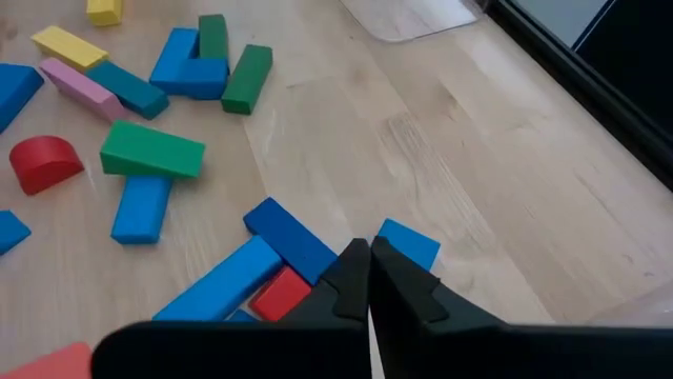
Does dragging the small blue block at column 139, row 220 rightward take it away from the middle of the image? no
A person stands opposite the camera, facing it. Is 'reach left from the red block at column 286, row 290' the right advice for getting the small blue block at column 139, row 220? no
